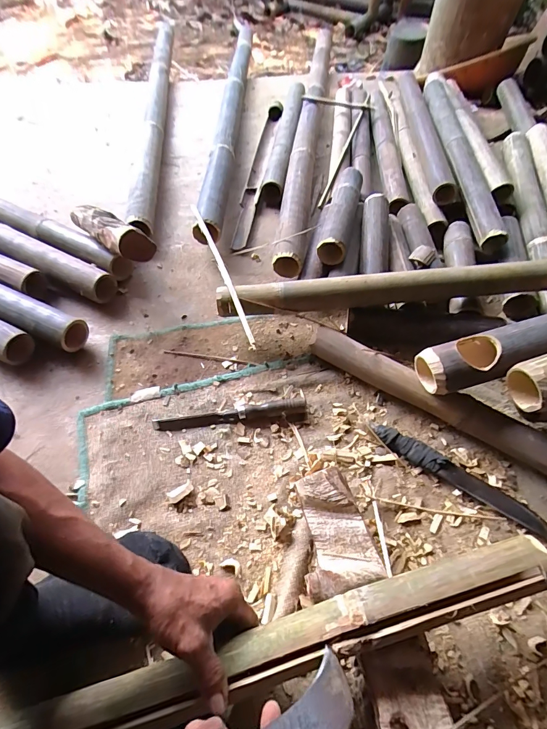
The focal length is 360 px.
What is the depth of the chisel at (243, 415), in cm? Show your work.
Edge pixels: (155, 429), (307, 405)
True size ≈ 24.8 cm
Size in pixels = √((307 - 155)² + (429 - 405)²) = 154 px
Distance from the camera = focal length · true size / size in pixels = 360 · 24.8 / 154 = 58.0 cm
